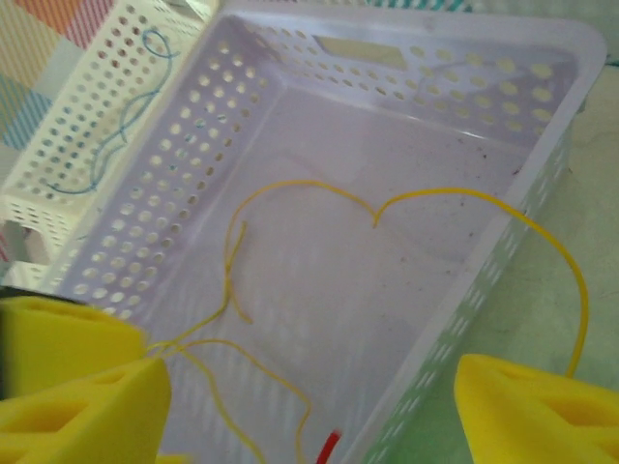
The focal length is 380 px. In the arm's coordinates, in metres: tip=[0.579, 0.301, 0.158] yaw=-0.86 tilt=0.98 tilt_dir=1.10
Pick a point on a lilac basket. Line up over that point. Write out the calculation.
Lilac basket: pixel (379, 103)
Going straight down, the gripper lands at: (387, 383)
Gap right in the image ~ -0.007 m
Gap up in the image ~ 0.180 m
Image right, in the arm's axes = (cos(yaw), sin(yaw)) = (cos(-0.86), sin(-0.86)) = (0.652, -0.758)
Image up, in the arm's axes = (-sin(yaw), cos(yaw)) = (0.758, 0.652)
Move = gap right * image right + gap up * image up = -0.007 * (0.652, -0.758) + 0.180 * (0.758, 0.652) = (0.132, 0.123) m
New position = tip + move = (0.579, 0.301) + (0.132, 0.123) = (0.711, 0.424) m
Distance to move = sqrt(0.132**2 + 0.123**2) = 0.180 m
Lined up before the move (within 0.02 m)? 0.180 >= 0.02, so no
